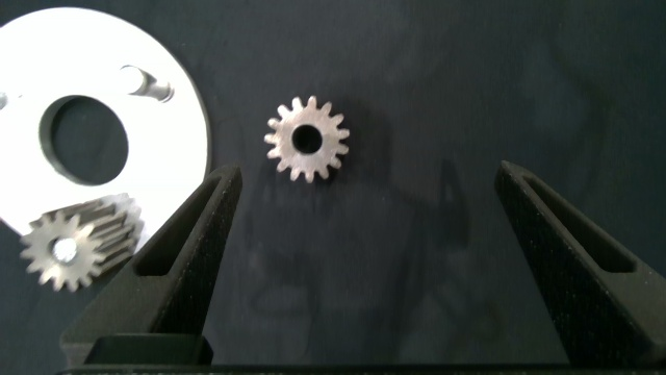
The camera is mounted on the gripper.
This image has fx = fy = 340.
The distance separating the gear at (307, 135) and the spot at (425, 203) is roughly 7.8 cm.
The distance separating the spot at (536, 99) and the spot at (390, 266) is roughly 12.5 cm.
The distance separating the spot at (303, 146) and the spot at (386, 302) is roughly 10.7 cm.
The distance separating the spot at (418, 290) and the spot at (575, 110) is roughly 13.5 cm.
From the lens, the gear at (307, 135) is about 18.7 cm away.
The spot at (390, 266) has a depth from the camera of 20.3 cm.
